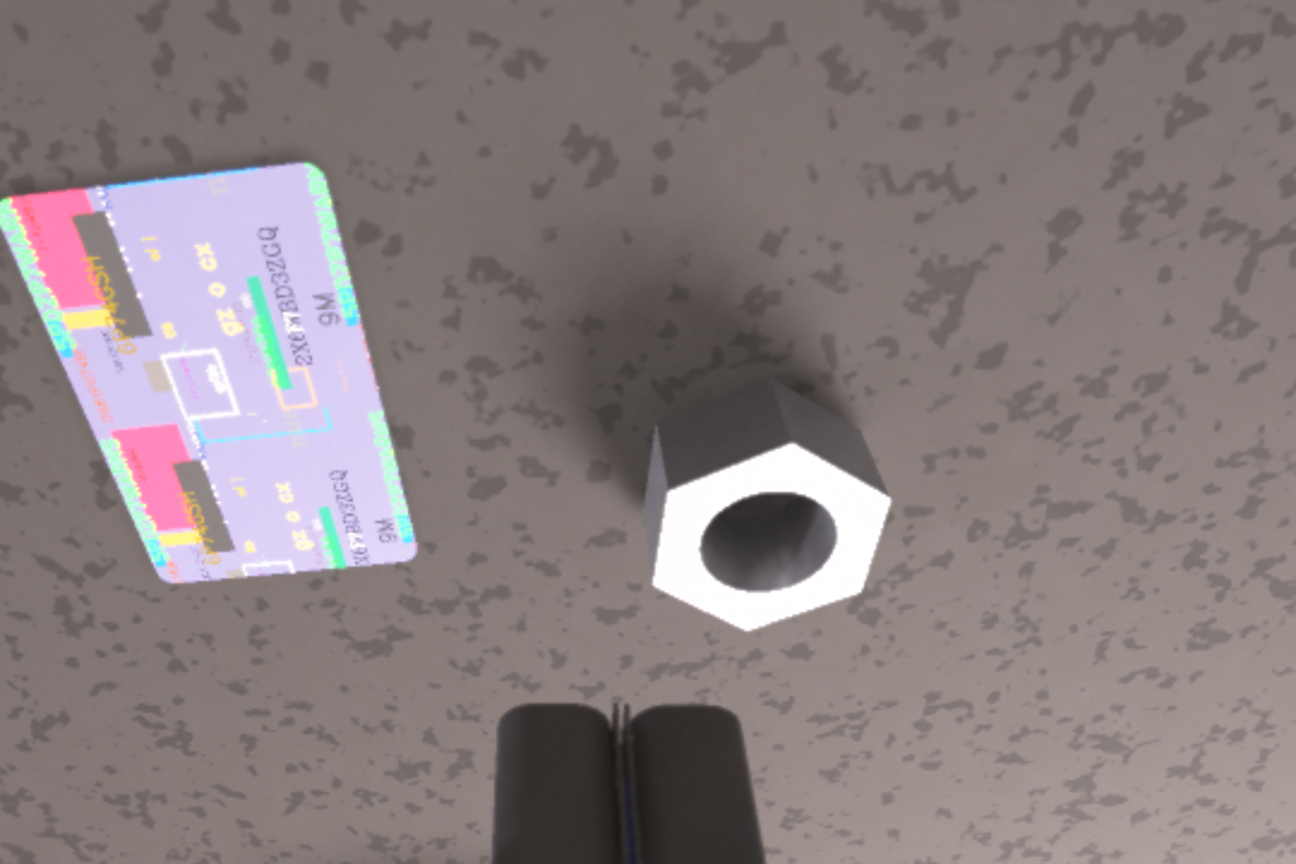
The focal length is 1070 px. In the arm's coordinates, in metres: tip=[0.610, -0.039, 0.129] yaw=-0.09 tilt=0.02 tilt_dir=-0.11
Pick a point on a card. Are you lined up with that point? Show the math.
Card: pixel (219, 366)
Going straight down, the gripper lands at: (585, 375)
Gap right in the image ~ -0.065 m
Gap up in the image ~ 0.003 m
Image right, in the arm's axes = (cos(yaw), sin(yaw)) = (cos(-0.09), sin(-0.09)) = (0.996, -0.090)
Image up, in the arm's axes = (-sin(yaw), cos(yaw)) = (0.090, 0.996)
Move = gap right * image right + gap up * image up = -0.065 * (0.996, -0.090) + 0.003 * (0.090, 0.996) = (-0.064, 0.009) m
Goal = tip + move = (0.610, -0.039) + (-0.064, 0.009) = (0.546, -0.030) m
Distance to move = sqrt((-0.064)**2 + 0.009**2) = 0.065 m
Lined up (within 0.02 m)? 0.065 >= 0.02, so no
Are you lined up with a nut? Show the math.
Nut: pixel (778, 543)
Going straight down, the gripper lands at: (585, 375)
Gap right in the image ~ 0.038 m
Gap up in the image ~ -0.033 m
Image right, in the arm's axes = (cos(yaw), sin(yaw)) = (cos(-0.09), sin(-0.09)) = (0.996, -0.090)
Image up, in the arm's axes = (-sin(yaw), cos(yaw)) = (0.090, 0.996)
Move = gap right * image right + gap up * image up = 0.038 * (0.996, -0.090) + (-0.033) * (0.090, 0.996) = (0.035, -0.036) m
Goal = tip + move = (0.610, -0.039) + (0.035, -0.036) = (0.645, -0.075) m
Distance to move = sqrt(0.035**2 + (-0.036)**2) = 0.050 m
Lined up (within 0.02 m)? 0.050 >= 0.02, so no
